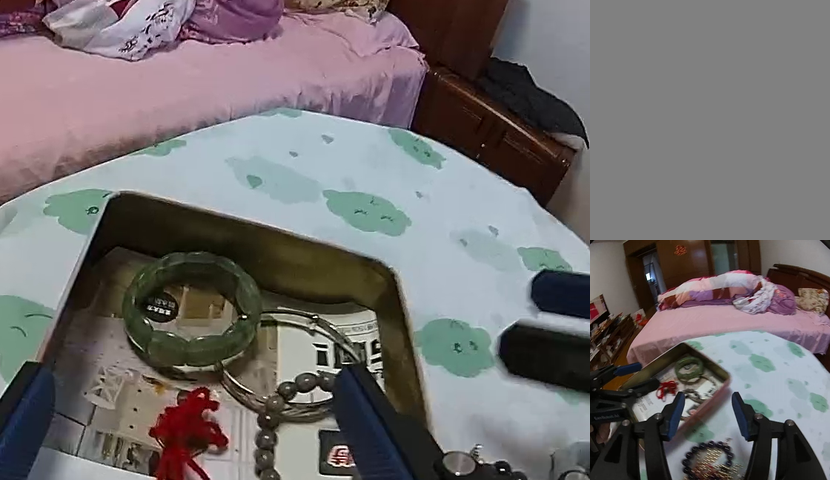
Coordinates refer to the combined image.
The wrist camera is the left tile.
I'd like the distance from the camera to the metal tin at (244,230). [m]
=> 0.213 metres
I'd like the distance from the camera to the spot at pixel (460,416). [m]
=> 0.226 metres
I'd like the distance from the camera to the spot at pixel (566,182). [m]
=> 1.480 metres
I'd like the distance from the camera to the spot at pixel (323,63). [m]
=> 1.059 metres
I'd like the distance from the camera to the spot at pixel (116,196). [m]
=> 0.190 metres
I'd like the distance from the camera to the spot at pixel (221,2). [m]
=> 0.934 metres
